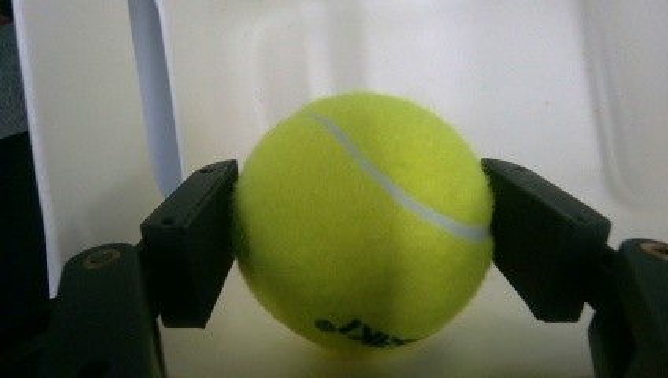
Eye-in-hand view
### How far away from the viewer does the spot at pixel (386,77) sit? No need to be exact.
Roughly 21 centimetres.

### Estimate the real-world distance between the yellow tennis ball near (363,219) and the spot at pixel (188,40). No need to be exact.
Straight line: 17 centimetres.

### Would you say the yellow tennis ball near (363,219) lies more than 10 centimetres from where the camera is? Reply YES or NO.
NO.

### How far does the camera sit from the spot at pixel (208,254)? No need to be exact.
About 8 centimetres.

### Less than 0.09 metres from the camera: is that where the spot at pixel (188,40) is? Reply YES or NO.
NO.

